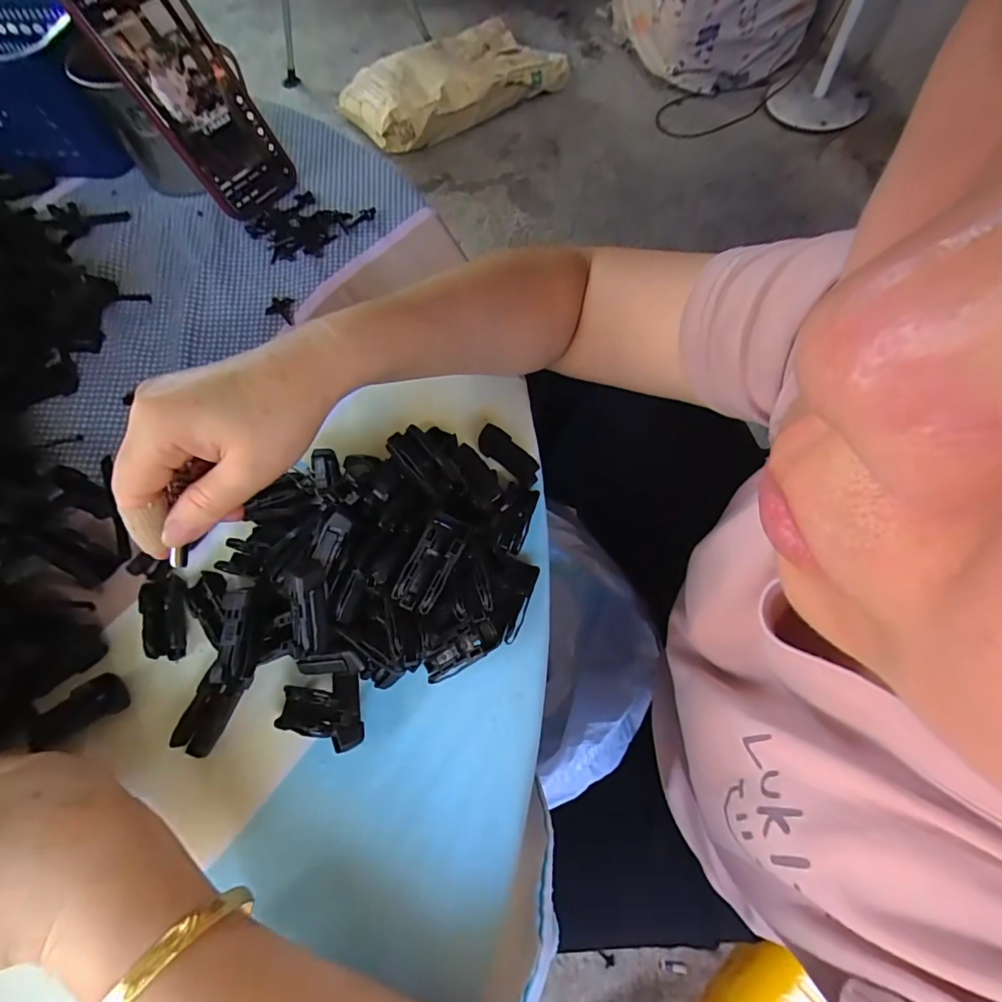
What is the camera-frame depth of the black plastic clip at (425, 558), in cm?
22.9
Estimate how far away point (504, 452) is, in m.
0.30
